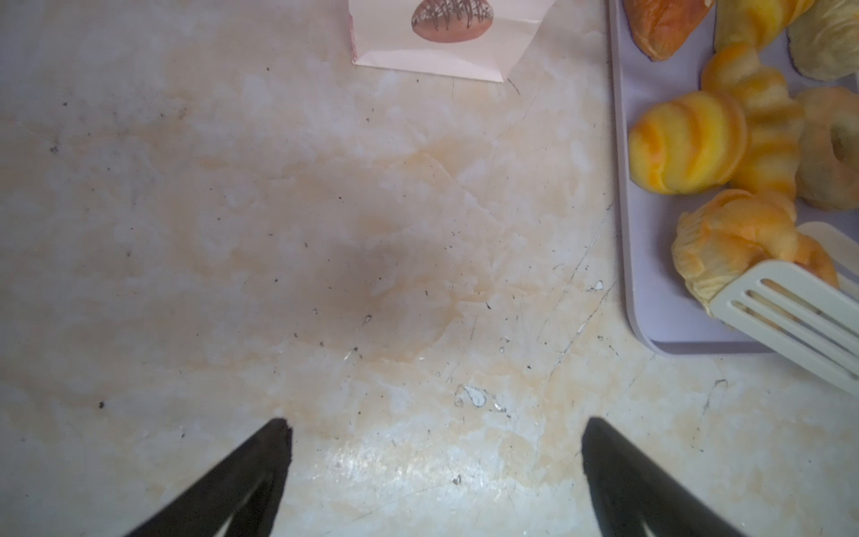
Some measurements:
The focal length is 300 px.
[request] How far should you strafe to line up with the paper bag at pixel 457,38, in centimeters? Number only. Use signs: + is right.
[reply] 1.5
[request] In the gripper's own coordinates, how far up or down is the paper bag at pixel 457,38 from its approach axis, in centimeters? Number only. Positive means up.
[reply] 12.0
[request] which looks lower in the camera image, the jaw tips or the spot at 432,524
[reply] the spot at 432,524
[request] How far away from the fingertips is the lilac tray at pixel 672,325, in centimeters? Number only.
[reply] 22.7
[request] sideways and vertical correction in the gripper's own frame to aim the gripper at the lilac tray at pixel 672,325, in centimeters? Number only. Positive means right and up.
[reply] 18.3, -5.4
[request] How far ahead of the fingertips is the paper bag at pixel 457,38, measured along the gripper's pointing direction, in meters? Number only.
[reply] 0.154
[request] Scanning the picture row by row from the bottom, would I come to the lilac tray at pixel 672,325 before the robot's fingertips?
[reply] no
